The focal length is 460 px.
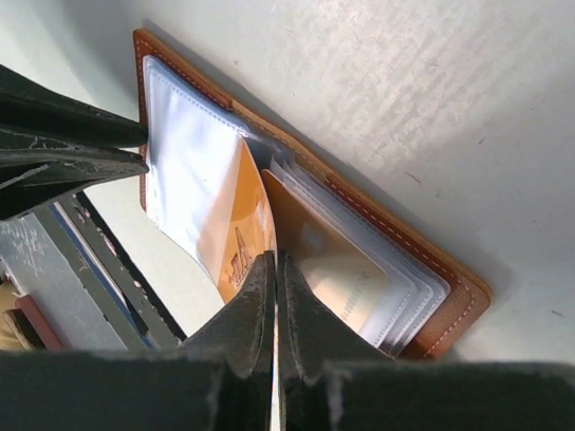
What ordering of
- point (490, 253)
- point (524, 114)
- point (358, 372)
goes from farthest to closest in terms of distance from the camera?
1. point (490, 253)
2. point (524, 114)
3. point (358, 372)

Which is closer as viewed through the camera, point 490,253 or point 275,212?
point 490,253

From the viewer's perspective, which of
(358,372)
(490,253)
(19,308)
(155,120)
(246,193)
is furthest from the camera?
(19,308)

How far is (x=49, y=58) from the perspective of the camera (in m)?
0.253

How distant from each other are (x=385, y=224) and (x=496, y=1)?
6.4 centimetres

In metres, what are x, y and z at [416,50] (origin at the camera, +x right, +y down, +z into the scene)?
(0.030, -0.039, 0.107)

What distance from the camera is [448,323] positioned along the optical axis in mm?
134

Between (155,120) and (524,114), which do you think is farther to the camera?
(155,120)

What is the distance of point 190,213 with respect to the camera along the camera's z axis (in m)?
0.203

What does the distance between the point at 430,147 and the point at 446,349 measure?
63 mm

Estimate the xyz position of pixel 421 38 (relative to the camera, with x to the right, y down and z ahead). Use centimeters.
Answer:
(3.1, -4.1, 10.5)

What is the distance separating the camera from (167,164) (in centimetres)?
19.7

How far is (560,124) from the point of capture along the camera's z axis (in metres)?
0.093

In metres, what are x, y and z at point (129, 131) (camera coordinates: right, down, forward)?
(-0.068, -0.036, 0.195)

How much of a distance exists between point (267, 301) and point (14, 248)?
613 millimetres

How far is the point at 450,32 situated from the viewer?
100 millimetres

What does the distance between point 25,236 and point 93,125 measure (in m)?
0.387

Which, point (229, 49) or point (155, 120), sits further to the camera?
point (155, 120)

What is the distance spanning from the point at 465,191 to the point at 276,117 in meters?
0.065

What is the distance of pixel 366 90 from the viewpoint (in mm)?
121

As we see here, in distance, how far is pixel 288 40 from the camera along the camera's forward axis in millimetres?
131

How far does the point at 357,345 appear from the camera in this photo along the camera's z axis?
79 mm

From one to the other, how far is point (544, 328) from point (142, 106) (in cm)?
16.7
